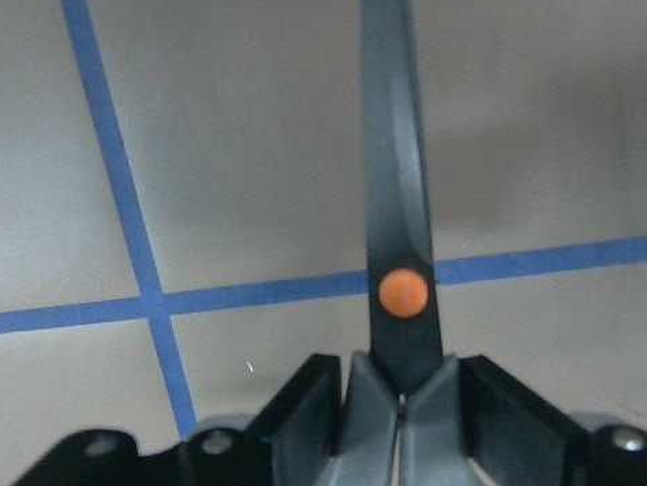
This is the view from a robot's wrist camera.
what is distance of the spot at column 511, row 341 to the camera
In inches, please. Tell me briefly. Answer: The spot at column 511, row 341 lies at roughly 10.0 inches from the camera.
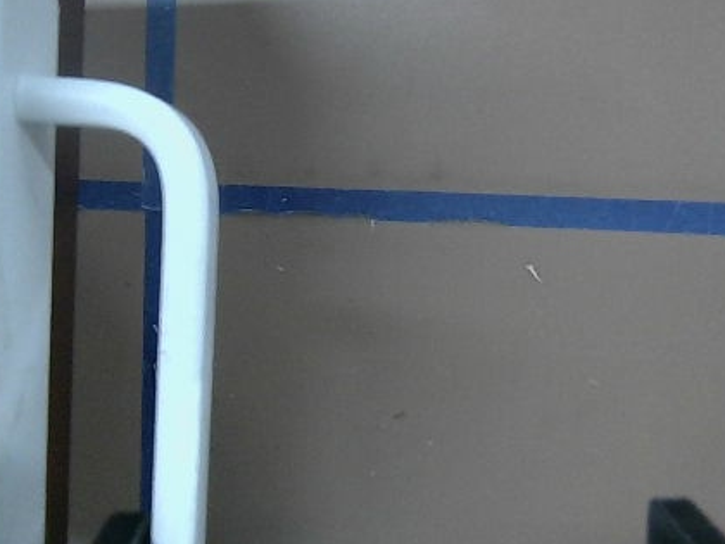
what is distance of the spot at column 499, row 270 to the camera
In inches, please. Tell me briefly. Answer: The spot at column 499, row 270 lies at roughly 10.0 inches from the camera.
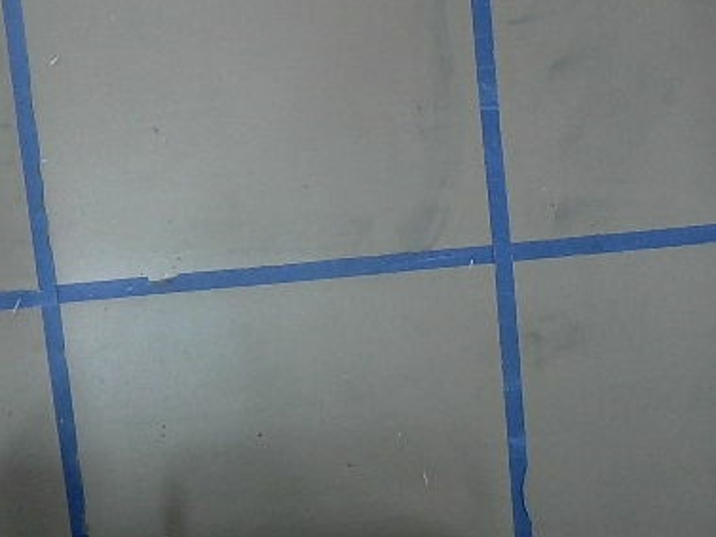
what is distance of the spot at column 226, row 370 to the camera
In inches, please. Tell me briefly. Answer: The spot at column 226, row 370 lies at roughly 19.1 inches from the camera.
